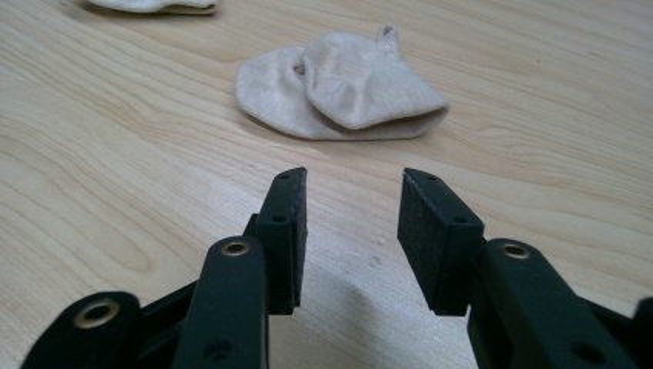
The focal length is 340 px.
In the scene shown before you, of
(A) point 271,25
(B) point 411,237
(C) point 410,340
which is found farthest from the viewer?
(A) point 271,25

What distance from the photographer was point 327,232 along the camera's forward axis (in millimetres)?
138

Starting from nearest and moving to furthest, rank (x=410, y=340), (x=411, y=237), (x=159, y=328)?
(x=159, y=328) < (x=411, y=237) < (x=410, y=340)

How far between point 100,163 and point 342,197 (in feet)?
0.36

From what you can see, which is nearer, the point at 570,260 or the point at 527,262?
the point at 527,262

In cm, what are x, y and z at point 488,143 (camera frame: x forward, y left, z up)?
(18.1, -8.9, 2.3)

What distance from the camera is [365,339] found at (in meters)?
0.12

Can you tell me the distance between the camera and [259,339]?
4.9 cm

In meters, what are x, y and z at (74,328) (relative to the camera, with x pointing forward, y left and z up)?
(0.053, 0.040, -0.023)

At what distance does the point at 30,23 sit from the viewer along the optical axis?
205 millimetres

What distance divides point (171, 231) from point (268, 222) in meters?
0.08

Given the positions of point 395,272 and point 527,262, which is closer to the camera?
point 527,262

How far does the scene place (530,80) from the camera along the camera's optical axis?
0.23 m

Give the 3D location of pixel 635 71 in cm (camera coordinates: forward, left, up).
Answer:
(24.6, -23.0, 8.5)

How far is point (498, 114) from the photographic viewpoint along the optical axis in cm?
19.7

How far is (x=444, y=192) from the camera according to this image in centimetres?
8.6

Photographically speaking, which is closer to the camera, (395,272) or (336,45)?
(395,272)

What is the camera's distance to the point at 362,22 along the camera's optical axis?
247mm

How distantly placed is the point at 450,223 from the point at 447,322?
66 mm

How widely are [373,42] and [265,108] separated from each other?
7.9cm

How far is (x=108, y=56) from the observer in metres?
0.20

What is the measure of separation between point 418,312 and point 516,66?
19.8 centimetres

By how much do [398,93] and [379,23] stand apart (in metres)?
0.12
